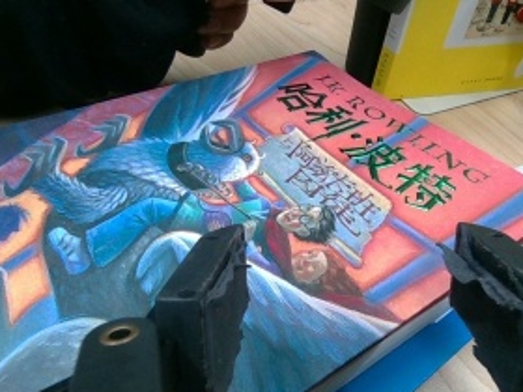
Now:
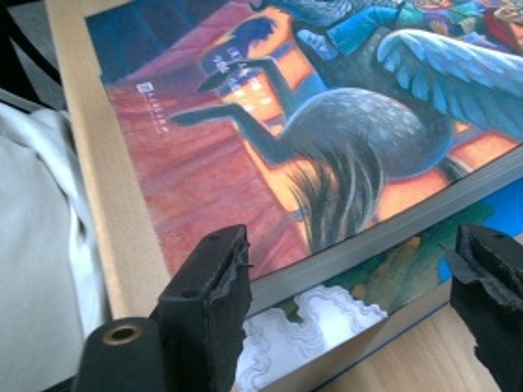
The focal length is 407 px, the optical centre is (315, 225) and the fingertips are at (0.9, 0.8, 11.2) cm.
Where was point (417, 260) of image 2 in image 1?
out of view
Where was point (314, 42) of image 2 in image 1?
[66, 246]
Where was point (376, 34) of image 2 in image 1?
[144, 237]
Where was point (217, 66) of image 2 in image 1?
out of view
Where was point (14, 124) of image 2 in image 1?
out of view
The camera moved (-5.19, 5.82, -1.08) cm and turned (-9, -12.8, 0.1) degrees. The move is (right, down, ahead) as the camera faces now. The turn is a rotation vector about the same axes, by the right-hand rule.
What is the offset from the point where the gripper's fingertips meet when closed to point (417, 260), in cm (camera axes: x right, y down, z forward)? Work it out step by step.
Same point in image 1: out of view, so can't triangulate
Depth ≈ 12.8 cm
Right of the camera = (x - centre x) * depth / focal length = (417 - 315) * 12.8 / 407 = 3.2 cm
Down from the camera = (y - centre y) * depth / focal length = (260 - 225) * 12.8 / 407 = 1.1 cm
From the fingertips = (right, down, depth) - fingertips = (3.2, 1.1, 12.8) - (0.9, 0.8, 11.2) = (2.3, 0.3, 1.6) cm
Between the fingers? maybe
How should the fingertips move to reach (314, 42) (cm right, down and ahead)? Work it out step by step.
Same point in image 1: (66, 246)
Lens distortion: small
Without the rotation = (66, 246) rotated by (9, 12.8, -0.1) degrees = (177, 183)
Shift in y = 183 - 42 = 141 px
Pixels from centre = 183 - 225 = -42 px
Depth = (focal length * move down - pixels from centre * move ahead) / shift = (407 * 5.82 - (-42) * (-1.08)) / 141 = (2368.74 - 45.36) / 141 = 2323.38 / 141 = 16.5 cm
Right of the camera = (x - centre x) * depth / focal length = (314 - 315) * 16.5 / 407 = 0.0 cm
Down from the camera = (y - centre y) * depth / focal length = (42 - 225) * 16.5 / 407 = -7.4 cm
From the fingertips = (right, down, depth) - fingertips = (0.0, -7.4, 16.5) - (0.9, 0.8, 11.2) = (-0.9, -8.2, 5.3) cm
Between the fingers? no
